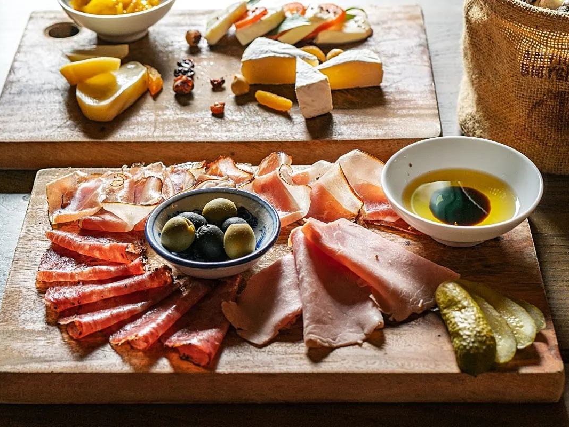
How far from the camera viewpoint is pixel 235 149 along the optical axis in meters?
2.17

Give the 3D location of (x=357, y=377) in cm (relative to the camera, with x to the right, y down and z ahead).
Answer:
(15, 34, 144)

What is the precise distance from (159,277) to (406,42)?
4.98ft

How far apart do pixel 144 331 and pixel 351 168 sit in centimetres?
76

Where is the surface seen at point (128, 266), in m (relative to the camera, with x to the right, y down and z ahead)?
(-0.37, 0.13, 1.65)

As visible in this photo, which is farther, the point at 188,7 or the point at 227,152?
the point at 188,7

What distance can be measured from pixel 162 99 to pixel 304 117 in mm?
501

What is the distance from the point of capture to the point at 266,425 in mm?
1456

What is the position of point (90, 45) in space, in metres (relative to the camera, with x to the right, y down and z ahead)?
(-0.74, -0.64, 2.68)

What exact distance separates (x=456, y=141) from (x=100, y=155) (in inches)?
43.2

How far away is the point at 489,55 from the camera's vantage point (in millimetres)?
2084

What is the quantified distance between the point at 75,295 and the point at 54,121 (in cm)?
90

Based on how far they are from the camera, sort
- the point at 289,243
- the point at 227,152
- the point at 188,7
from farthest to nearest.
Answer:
the point at 188,7 → the point at 227,152 → the point at 289,243

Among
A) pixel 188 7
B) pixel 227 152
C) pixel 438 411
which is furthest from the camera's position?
pixel 188 7

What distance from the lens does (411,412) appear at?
4.84 ft

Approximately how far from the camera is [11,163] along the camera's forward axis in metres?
2.23

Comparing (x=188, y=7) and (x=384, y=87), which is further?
(x=188, y=7)

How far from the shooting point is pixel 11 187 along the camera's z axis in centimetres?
216

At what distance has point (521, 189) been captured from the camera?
1784 mm

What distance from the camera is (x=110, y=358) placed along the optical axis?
149cm

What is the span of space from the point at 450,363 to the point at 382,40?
1563 millimetres

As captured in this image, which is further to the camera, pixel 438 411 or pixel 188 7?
pixel 188 7

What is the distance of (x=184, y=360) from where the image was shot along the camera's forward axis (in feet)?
4.84
